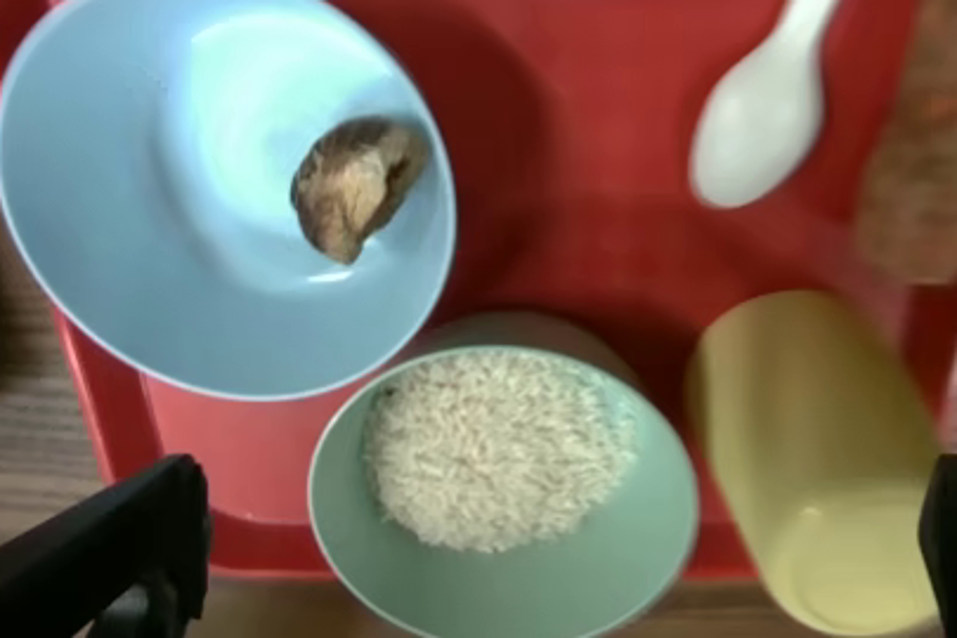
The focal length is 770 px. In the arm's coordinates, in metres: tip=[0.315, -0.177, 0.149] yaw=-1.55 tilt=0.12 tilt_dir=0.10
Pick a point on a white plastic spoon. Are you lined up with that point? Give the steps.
White plastic spoon: at (762, 116)
Where the gripper would land: (574, 166)
Error right in the picture ≈ 0.055 m
Error up in the picture ≈ 0.018 m
Picture right, in the arm's axes = (cos(yaw), sin(yaw)) = (cos(-1.55), sin(-1.55)) = (0.021, -1.000)
Picture up, in the arm's axes = (-sin(yaw), cos(yaw)) = (1.000, 0.021)
Move = error right × picture right + error up × picture up = 0.055 × (0.021, -1.000) + 0.018 × (1.000, 0.021) = (0.019, -0.055) m
Goal = tip + move = (0.315, -0.177) + (0.019, -0.055) = (0.334, -0.232) m
Length of the move = √(0.019² + (-0.055)²) = 0.058 m
Lined up (within 0.02 m)? 0.058 ≥ 0.02, so no
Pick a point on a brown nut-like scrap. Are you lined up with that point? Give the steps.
Brown nut-like scrap: at (367, 159)
Where the gripper would land: (574, 166)
Error right in the picture ≈ -0.057 m
Error up in the picture ≈ 0.010 m
Picture right, in the arm's axes = (cos(yaw), sin(yaw)) = (cos(-1.55), sin(-1.55)) = (0.021, -1.000)
Picture up, in the arm's axes = (-sin(yaw), cos(yaw)) = (1.000, 0.021)
Move = error right × picture right + error up × picture up = -0.057 × (0.021, -1.000) + 0.010 × (1.000, 0.021) = (0.009, 0.057) m
Goal = tip + move = (0.315, -0.177) + (0.009, 0.057) = (0.324, -0.120) m
Length of the move = √(0.009² + 0.057²) = 0.058 m
Lined up (within 0.02 m)? 0.058 ≥ 0.02, so no
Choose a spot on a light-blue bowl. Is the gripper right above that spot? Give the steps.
Light-blue bowl: at (187, 69)
Where the gripper would land: (574, 166)
Error right in the picture ≈ -0.116 m
Error up in the picture ≈ 0.029 m
Picture right, in the arm's axes = (cos(yaw), sin(yaw)) = (cos(-1.55), sin(-1.55)) = (0.021, -1.000)
Picture up, in the arm's axes = (-sin(yaw), cos(yaw)) = (1.000, 0.021)
Move = error right × picture right + error up × picture up = -0.116 × (0.021, -1.000) + 0.029 × (1.000, 0.021) = (0.027, 0.117) m
Goal = tip + move = (0.315, -0.177) + (0.027, 0.117) = (0.342, -0.060) m
Length of the move = √(0.027² + 0.117²) = 0.120 m
Lined up (within 0.02 m)? 0.120 ≥ 0.02, so no
